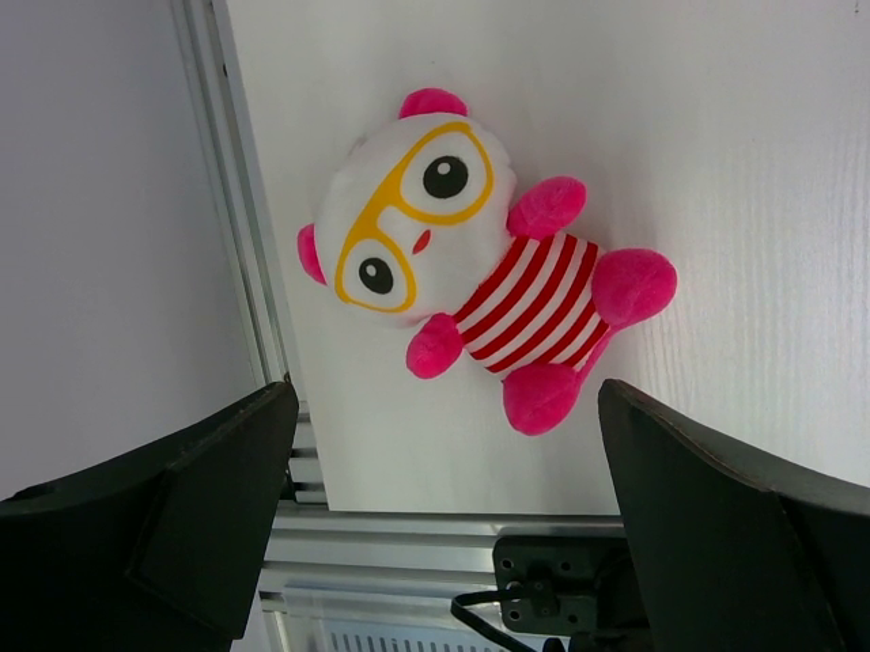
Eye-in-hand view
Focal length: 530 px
Q1. left or right for the toy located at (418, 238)
A1. Left.

Q2. Is the toy still farther away than 8.1 inches along the line the tool tip is pointing? Reply YES or NO.
A2. NO.

